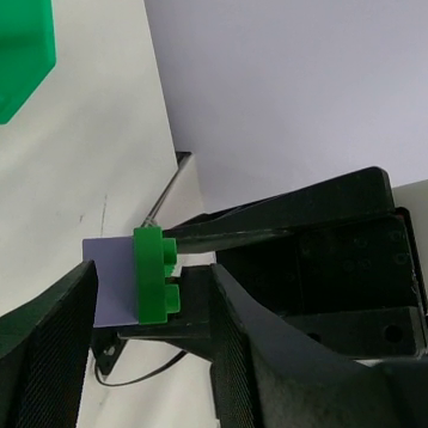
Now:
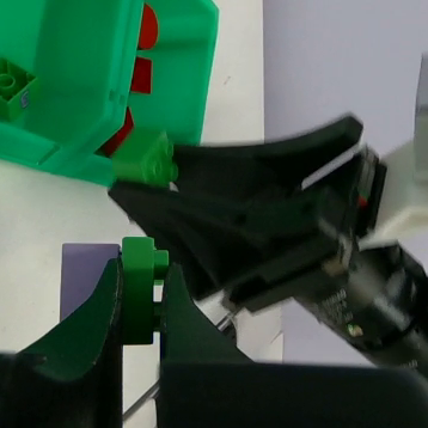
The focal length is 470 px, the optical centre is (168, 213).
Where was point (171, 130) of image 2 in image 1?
[11, 32]
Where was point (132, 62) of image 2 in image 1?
out of view
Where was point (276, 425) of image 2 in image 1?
on the gripper
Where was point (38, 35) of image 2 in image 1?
out of view
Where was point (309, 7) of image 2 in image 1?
out of view
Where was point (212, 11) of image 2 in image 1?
out of view
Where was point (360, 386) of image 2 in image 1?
on the gripper
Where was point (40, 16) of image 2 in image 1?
out of view
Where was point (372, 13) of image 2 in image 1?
out of view
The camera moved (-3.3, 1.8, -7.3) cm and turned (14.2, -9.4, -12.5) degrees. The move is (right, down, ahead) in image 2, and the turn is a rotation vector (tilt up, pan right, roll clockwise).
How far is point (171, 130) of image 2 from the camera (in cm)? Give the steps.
Match in image 1: (11, 32)
Lens distortion: small
With the camera's turn undone = (11, 32) rotated by (-14.2, 9.4, 12.5) degrees = (126, 141)
Parallax in x = 126 - 171 = -45 px
Pixels from centre = 126 - 168 = -42 px
Depth = (focal length · move right - pixels from centre · move ahead) / parallax = (470 · (-3.3) - (-42) · (-7.3)) / (-45) = (-1551 - 306.6) / (-45) = -1857.6 / (-45) = 41.3 cm
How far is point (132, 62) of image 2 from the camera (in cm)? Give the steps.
Match in image 1: out of view, so can't triangulate
Depth ≈ 32.5 cm
